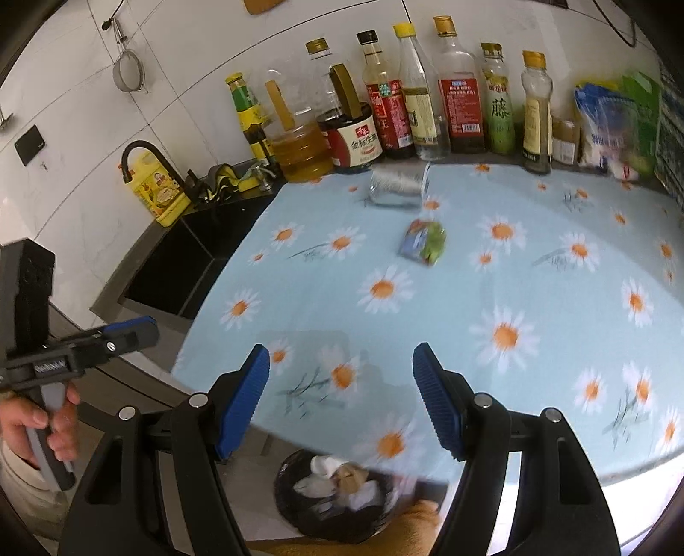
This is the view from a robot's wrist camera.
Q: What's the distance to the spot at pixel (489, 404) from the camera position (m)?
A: ~0.069 m
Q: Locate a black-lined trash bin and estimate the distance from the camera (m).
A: (337, 496), 0.451 m
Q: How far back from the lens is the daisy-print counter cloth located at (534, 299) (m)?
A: ~0.203 m
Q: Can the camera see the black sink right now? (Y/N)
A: Y
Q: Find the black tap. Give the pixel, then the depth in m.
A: (173, 172), 0.572 m
